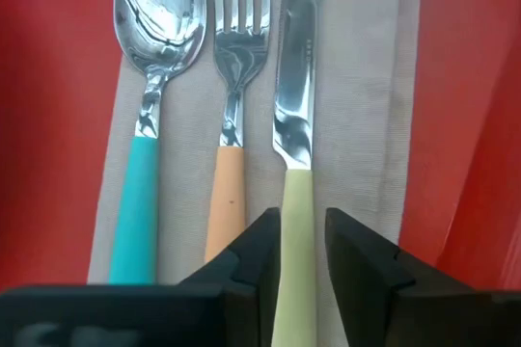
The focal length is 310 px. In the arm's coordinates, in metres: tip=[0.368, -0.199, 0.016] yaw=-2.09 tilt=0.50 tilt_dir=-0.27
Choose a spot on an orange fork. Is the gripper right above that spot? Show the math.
Orange fork: pixel (232, 96)
Going straight down, the gripper lands at: (304, 224)
Offset right in the image ~ -0.030 m
Offset up in the image ~ 0.052 m
Image right, in the arm's axes = (cos(yaw), sin(yaw)) = (cos(-2.09), sin(-2.09)) = (-0.496, -0.868)
Image up, in the arm's axes = (-sin(yaw), cos(yaw)) = (0.868, -0.496)
Move = offset right * image right + offset up * image up = -0.030 * (-0.496, -0.868) + 0.052 * (0.868, -0.496) = (0.060, 0.000) m
Goal = tip + move = (0.368, -0.199) + (0.060, 0.000) = (0.428, -0.199) m
Length of the move = sqrt(0.060**2 + 0.000**2) = 0.060 m
Lined up (within 0.02 m)? 0.060 >= 0.02, so no
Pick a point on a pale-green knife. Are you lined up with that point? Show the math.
Pale-green knife: pixel (294, 115)
Going straight down, the gripper lands at: (304, 224)
Offset right in the image ~ -0.004 m
Offset up in the image ~ 0.043 m
Image right, in the arm's axes = (cos(yaw), sin(yaw)) = (cos(-2.09), sin(-2.09)) = (-0.496, -0.868)
Image up, in the arm's axes = (-sin(yaw), cos(yaw)) = (0.868, -0.496)
Move = offset right * image right + offset up * image up = -0.004 * (-0.496, -0.868) + 0.043 * (0.868, -0.496) = (0.039, -0.018) m
Goal = tip + move = (0.368, -0.199) + (0.039, -0.018) = (0.407, -0.217) m
Length of the move = sqrt(0.039**2 + (-0.018)**2) = 0.043 m
Lined up (within 0.02 m)? 0.043 >= 0.02, so no
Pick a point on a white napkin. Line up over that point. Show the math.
White napkin: pixel (390, 96)
Going straight down, the gripper lands at: (304, 224)
Offset right in the image ~ 0.033 m
Offset up in the image ~ 0.050 m
Image right, in the arm's axes = (cos(yaw), sin(yaw)) = (cos(-2.09), sin(-2.09)) = (-0.496, -0.868)
Image up, in the arm's axes = (-sin(yaw), cos(yaw)) = (0.868, -0.496)
Move = offset right * image right + offset up * image up = 0.033 * (-0.496, -0.868) + 0.050 * (0.868, -0.496) = (0.027, -0.053) m
Goal = tip + move = (0.368, -0.199) + (0.027, -0.053) = (0.395, -0.252) m
Length of the move = sqrt(0.027**2 + (-0.053)**2) = 0.059 m
Lined up already (within 0.02 m)? 0.059 >= 0.02, so no
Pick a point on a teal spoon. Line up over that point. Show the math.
Teal spoon: pixel (154, 58)
Going straight down, the gripper lands at: (304, 224)
Offset right in the image ~ -0.065 m
Offset up in the image ~ 0.072 m
Image right, in the arm's axes = (cos(yaw), sin(yaw)) = (cos(-2.09), sin(-2.09)) = (-0.496, -0.868)
Image up, in the arm's axes = (-sin(yaw), cos(yaw)) = (0.868, -0.496)
Move = offset right * image right + offset up * image up = -0.065 * (-0.496, -0.868) + 0.072 * (0.868, -0.496) = (0.095, 0.021) m
Goal = tip + move = (0.368, -0.199) + (0.095, 0.021) = (0.463, -0.178) m
Length of the move = sqrt(0.095**2 + 0.021**2) = 0.097 m
Lined up already (within 0.02 m)? 0.097 >= 0.02, so no
